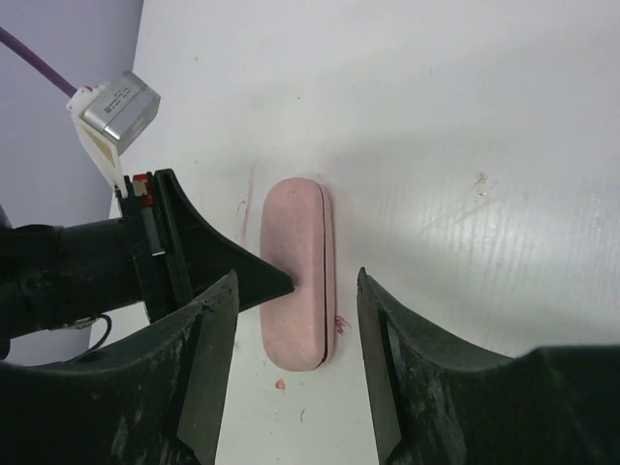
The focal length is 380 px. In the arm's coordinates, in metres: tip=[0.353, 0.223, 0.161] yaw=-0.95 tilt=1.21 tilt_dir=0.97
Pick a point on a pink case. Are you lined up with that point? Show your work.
Pink case: pixel (295, 227)
Spot straight below the gripper: (447, 293)
Error right in the picture: about -0.106 m
Error up in the picture: about 0.057 m
Picture right, in the arm's axes = (cos(yaw), sin(yaw)) = (cos(-0.95), sin(-0.95)) = (0.582, -0.813)
Picture up, in the arm's axes = (-sin(yaw), cos(yaw)) = (0.813, 0.582)
Move = error right * picture right + error up * picture up = -0.106 * (0.582, -0.813) + 0.057 * (0.813, 0.582) = (-0.015, 0.119) m
Goal = tip + move = (0.353, 0.223) + (-0.015, 0.119) = (0.338, 0.342) m
Length of the move = sqrt((-0.015)^2 + 0.119^2) = 0.120 m
Lined up (within 0.02 m)? 0.120 >= 0.02, so no
